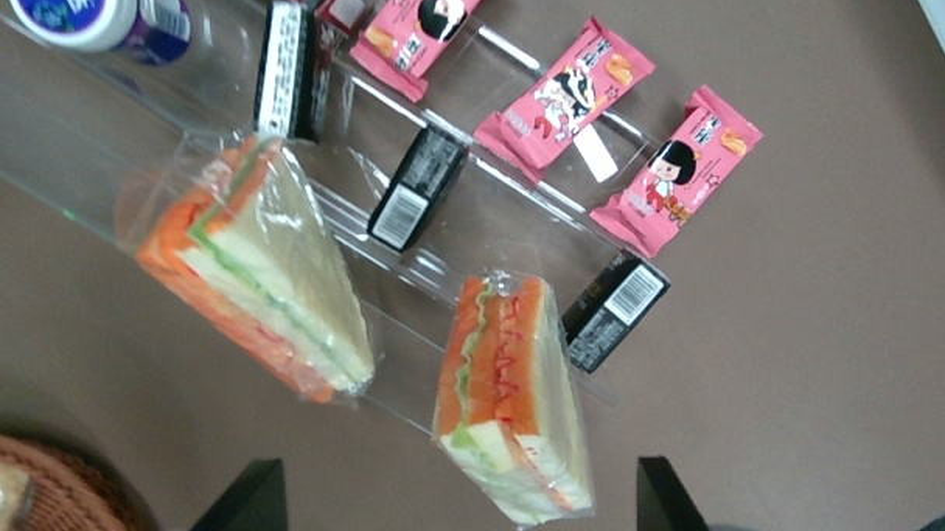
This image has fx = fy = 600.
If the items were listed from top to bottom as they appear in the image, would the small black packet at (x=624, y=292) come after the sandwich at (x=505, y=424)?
no
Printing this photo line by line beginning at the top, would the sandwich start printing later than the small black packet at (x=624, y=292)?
yes
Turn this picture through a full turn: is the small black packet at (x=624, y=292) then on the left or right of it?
right
